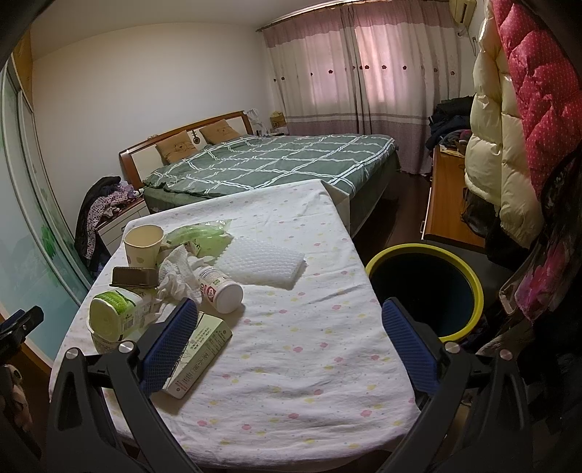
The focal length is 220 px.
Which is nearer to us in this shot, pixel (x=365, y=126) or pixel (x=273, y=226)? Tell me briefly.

It looks like pixel (x=273, y=226) is nearer.

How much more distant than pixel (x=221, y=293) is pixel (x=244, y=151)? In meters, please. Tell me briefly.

2.03 m, approximately.

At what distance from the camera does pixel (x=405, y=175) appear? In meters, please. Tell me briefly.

2.60 m or so.

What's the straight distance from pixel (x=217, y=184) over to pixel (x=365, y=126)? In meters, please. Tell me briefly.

~2.34 m

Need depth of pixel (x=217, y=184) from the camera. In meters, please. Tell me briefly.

1.41 m, roughly.

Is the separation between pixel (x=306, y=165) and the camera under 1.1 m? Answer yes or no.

No

